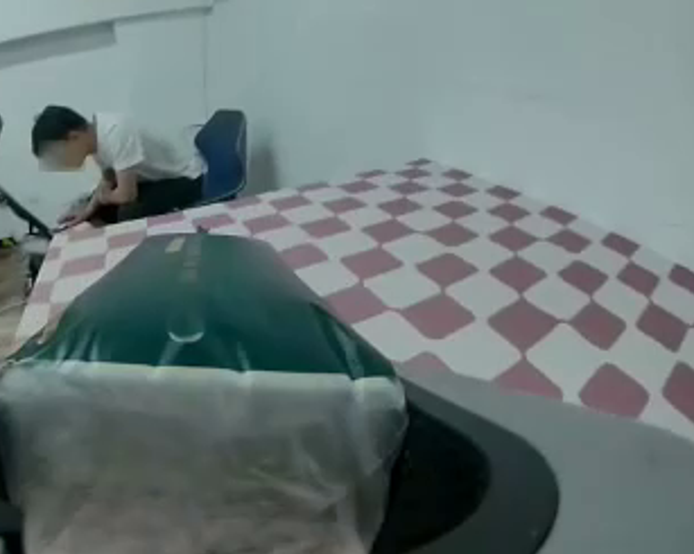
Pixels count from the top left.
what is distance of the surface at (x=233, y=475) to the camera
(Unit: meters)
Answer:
0.080
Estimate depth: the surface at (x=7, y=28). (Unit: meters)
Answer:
0.963
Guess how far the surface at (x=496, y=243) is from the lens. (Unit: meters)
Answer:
0.605
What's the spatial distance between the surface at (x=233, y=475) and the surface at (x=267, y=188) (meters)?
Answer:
1.974
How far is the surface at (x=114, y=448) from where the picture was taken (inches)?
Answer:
2.7
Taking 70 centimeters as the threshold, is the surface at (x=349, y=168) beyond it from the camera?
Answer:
Yes
